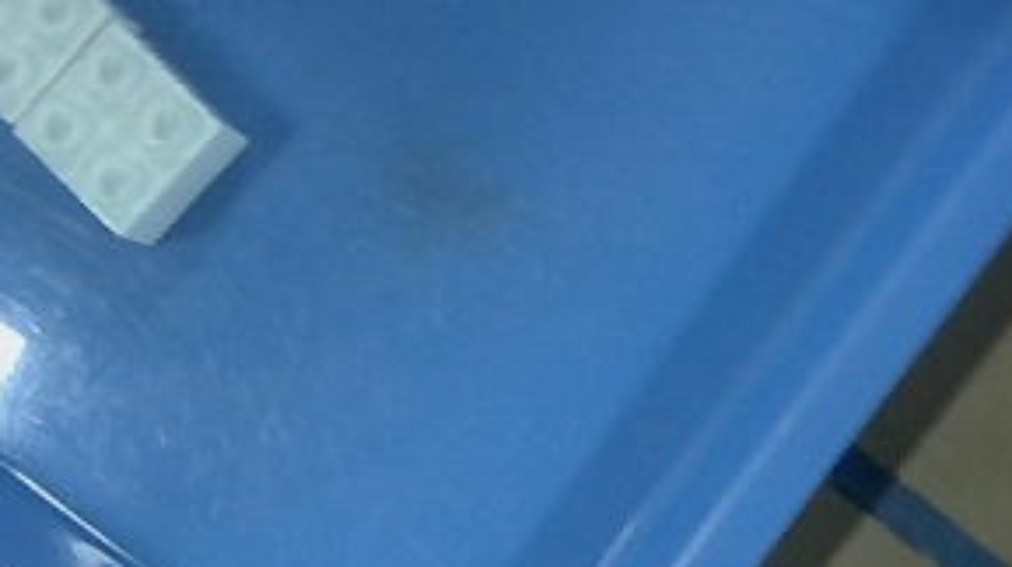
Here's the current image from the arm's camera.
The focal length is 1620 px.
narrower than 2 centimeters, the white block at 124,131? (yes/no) No.
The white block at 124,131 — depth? 337 millimeters.
